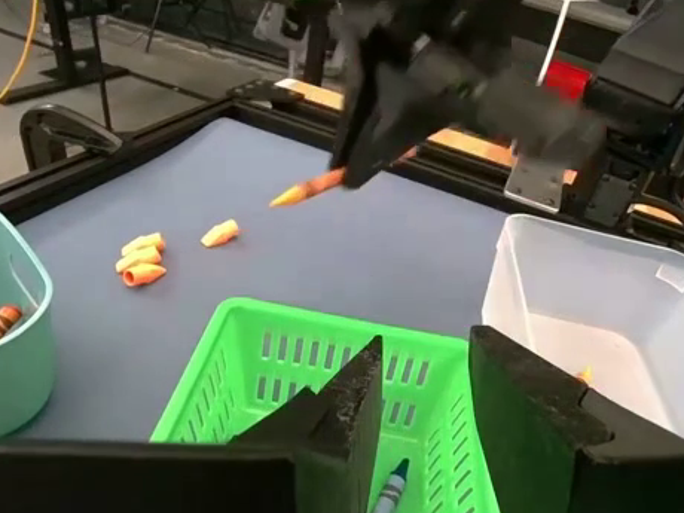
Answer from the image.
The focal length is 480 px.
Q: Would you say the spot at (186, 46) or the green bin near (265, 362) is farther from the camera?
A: The spot at (186, 46)
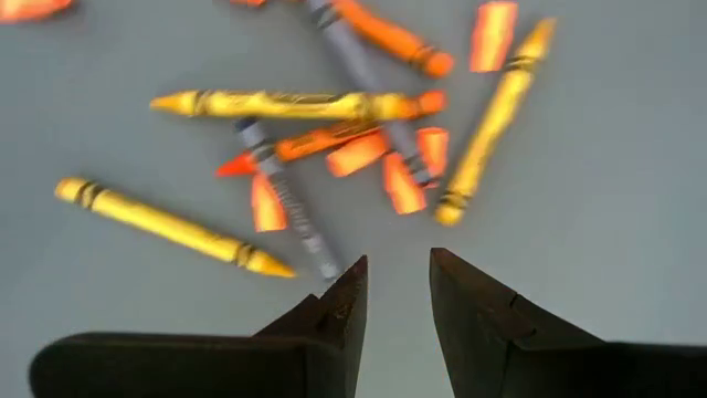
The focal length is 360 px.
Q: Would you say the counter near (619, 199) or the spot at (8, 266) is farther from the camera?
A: The counter near (619, 199)
